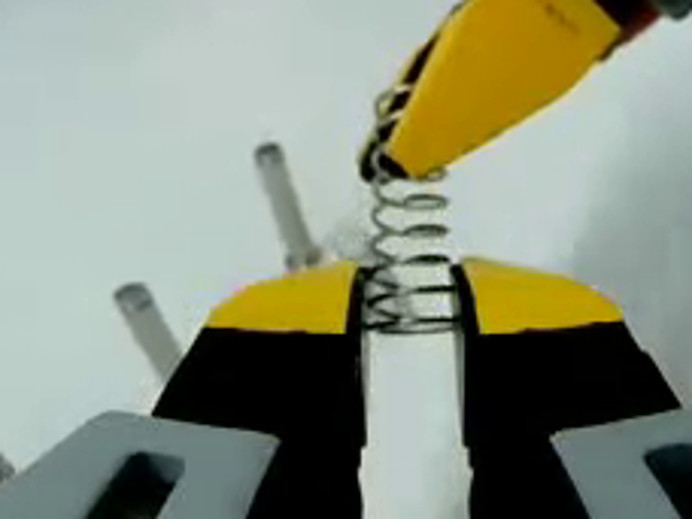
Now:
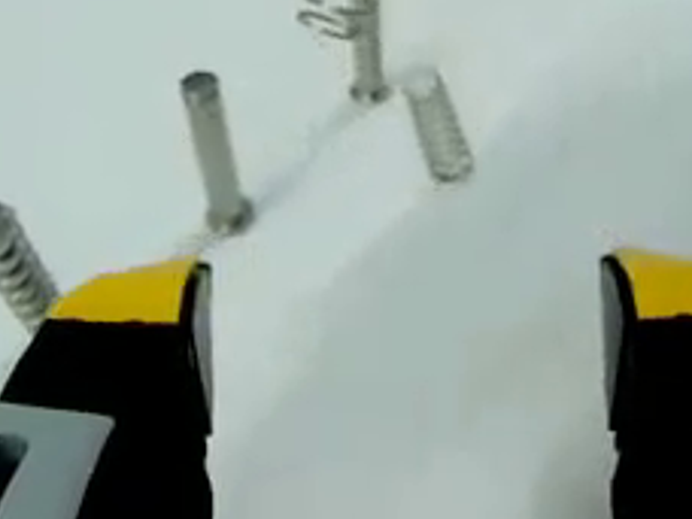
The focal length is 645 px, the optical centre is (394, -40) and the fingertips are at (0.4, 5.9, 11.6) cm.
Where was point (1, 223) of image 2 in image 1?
out of view
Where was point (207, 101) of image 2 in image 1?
[143, 307]
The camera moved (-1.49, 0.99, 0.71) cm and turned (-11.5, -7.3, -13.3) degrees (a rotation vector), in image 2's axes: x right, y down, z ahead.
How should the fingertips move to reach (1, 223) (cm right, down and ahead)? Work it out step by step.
Same point in image 1: out of view, so can't triangulate
Estimated depth ≈ 12.7 cm
Right of the camera ≈ -9.6 cm
Down from the camera ≈ 6.4 cm
From the fingertips = (right, down, depth) − fingertips = (-9.6, 6.4, 12.7) − (0.4, 5.9, 11.6) = (-10.0, 0.5, 1.1) cm
If I closed now, would that point be between the fingertips? no
